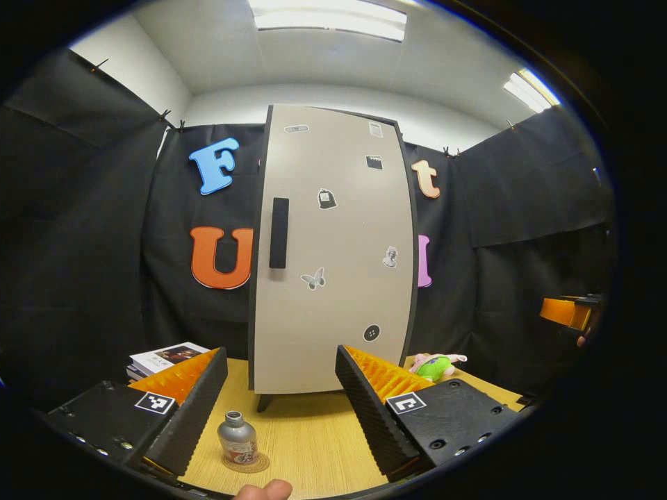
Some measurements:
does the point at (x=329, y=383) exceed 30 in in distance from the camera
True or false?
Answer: false
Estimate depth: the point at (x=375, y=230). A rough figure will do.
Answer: 48 cm
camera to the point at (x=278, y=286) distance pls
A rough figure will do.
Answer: 40 cm
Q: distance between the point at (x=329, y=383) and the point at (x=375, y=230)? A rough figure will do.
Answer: 40 cm
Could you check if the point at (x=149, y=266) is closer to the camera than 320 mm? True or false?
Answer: false
